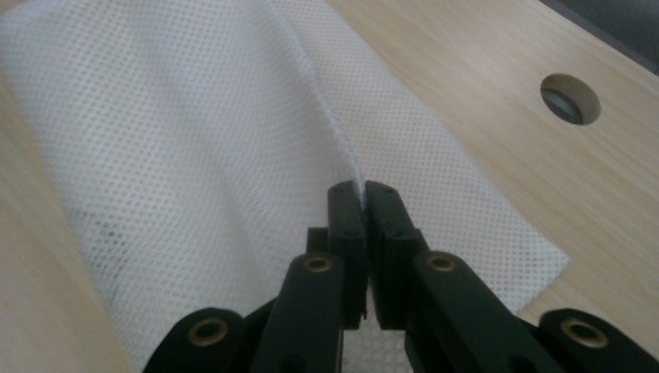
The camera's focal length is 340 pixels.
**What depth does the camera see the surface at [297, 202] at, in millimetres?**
168 mm

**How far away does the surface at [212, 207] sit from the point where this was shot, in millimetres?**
179 mm

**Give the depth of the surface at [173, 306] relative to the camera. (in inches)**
6.2 in

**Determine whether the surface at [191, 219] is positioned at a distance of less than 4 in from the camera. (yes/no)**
no

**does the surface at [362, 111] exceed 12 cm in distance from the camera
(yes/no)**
yes

